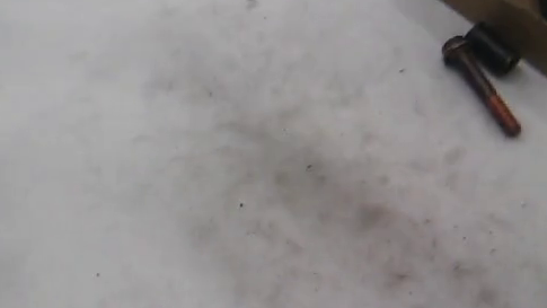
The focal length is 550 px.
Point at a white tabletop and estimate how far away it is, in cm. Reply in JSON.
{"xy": [93, 152], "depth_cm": 36.8}
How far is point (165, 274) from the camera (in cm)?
32.9
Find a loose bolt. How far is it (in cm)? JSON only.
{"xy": [481, 87], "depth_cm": 35.6}
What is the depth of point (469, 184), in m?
0.338
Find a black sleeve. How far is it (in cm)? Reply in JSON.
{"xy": [490, 46], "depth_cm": 36.1}
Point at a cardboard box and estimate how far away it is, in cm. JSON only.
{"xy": [500, 14], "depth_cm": 36.7}
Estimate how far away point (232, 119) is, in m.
0.370
